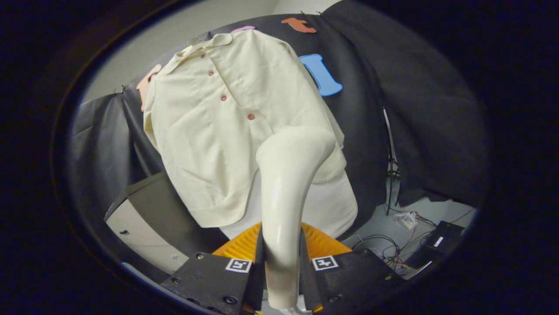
What's the distance from my viewpoint to pixel <242, 173> (inches)?

11.0 inches.

The pale yellow buttoned shirt @ <218, 131> or the cream garment steamer @ <285, 192>, which one's closer?

The cream garment steamer.

Camera-to-pixel <312, 111> range (inches)?

11.1 inches.

